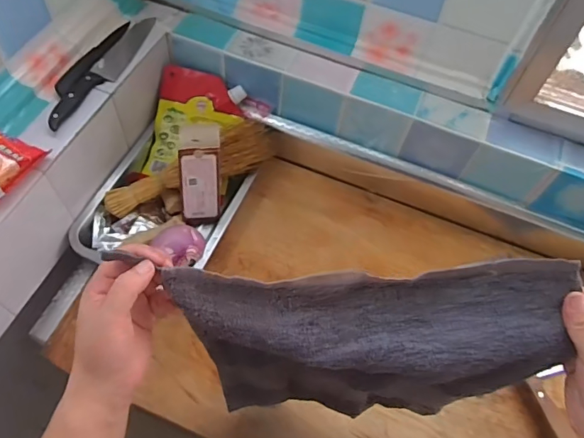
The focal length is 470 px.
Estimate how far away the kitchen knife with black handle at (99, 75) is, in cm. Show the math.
Opposite edges: (50, 113), (155, 20)
True size ≈ 20.2 cm
Apparent size = √((155 − 50)² + (113 − 20)²) = 140 px
Depth = focal length × true size ÷ apparent size = 470 × 20.2 ÷ 140 = 67.8 cm
